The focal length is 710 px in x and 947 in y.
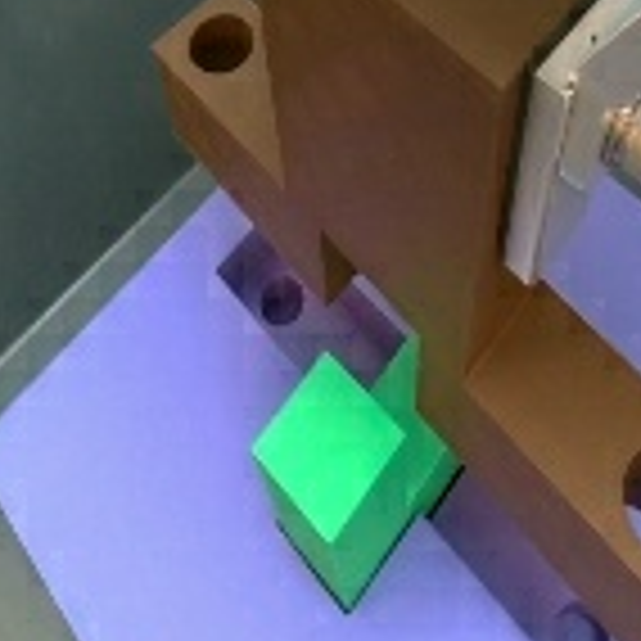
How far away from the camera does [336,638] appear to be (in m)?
0.225

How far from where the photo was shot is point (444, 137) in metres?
0.116

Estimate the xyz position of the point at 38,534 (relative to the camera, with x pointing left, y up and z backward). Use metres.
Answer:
(0.095, -0.054, -0.249)

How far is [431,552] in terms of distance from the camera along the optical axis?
0.231 m

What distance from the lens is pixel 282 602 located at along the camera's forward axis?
231 millimetres

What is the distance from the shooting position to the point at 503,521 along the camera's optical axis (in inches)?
9.93

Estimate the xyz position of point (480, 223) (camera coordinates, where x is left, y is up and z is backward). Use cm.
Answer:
(-2.8, 1.3, -12.1)

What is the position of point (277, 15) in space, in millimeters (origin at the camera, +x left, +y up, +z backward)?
(9, 46, -141)

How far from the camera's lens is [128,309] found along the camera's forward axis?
28.0 cm

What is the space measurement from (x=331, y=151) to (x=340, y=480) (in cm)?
6.8

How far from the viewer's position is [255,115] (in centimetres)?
19.5

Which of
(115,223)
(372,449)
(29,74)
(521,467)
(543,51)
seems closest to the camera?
(543,51)

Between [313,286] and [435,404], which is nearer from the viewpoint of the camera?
[435,404]

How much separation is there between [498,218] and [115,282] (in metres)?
0.259

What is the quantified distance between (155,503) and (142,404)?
0.097ft

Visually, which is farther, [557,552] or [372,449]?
[372,449]

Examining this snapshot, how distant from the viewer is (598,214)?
272 millimetres

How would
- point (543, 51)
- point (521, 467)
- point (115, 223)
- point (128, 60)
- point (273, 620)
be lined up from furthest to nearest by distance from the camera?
point (115, 223) → point (128, 60) → point (273, 620) → point (521, 467) → point (543, 51)

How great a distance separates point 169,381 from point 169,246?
4.6 centimetres

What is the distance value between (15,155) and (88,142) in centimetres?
3.2

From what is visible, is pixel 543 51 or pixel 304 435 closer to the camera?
pixel 543 51

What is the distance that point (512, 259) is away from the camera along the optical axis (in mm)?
130

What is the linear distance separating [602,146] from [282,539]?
0.527 feet
